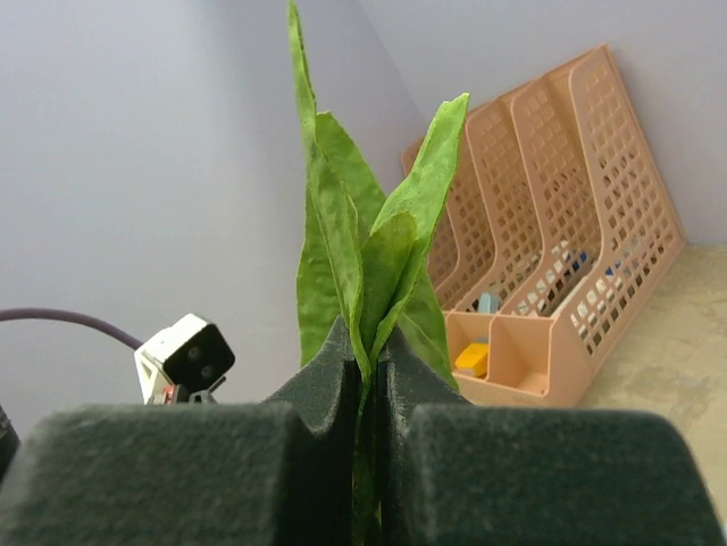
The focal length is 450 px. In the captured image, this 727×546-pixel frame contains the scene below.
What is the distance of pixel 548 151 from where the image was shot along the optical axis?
0.57 m

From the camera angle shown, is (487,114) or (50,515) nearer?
(50,515)

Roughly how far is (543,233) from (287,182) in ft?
1.19

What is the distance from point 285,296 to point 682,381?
0.48 metres

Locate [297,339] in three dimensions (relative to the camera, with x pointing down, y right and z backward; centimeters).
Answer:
(8.9, -10.9, -65.8)

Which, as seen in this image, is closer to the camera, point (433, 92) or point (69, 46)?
point (69, 46)

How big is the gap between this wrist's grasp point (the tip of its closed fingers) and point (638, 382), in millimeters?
395

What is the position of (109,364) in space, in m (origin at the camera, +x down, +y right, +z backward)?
(0.105, -0.320, -0.541)

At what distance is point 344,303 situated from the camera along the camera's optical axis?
0.11m

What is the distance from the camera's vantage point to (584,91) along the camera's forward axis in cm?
47.8

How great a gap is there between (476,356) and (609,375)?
0.470 feet

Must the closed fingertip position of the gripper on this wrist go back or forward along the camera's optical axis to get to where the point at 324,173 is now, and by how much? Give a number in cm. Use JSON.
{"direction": "back", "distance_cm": 3.7}

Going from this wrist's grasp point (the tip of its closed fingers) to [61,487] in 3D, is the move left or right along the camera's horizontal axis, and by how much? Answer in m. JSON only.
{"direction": "left", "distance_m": 0.021}

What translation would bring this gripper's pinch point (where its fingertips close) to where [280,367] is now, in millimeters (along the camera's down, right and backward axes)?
(112, -130, -495)

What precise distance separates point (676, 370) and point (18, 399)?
0.69 m

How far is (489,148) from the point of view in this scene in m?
0.64

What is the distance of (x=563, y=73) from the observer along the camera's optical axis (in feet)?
1.78

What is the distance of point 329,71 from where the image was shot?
2.280 feet

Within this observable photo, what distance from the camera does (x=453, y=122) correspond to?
0.13 m

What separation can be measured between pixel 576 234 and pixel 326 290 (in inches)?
20.22

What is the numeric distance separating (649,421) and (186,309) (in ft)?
2.01

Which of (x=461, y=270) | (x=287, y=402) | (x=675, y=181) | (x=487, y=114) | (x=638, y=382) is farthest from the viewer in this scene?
(x=461, y=270)

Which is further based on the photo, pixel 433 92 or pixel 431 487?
pixel 433 92

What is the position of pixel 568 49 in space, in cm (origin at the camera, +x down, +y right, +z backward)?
(-27.8, 24.0, -53.5)

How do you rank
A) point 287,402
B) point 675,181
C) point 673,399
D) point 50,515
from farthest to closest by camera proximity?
point 675,181 > point 673,399 > point 287,402 > point 50,515

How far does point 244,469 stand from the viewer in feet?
0.10

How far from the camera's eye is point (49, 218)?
0.51m
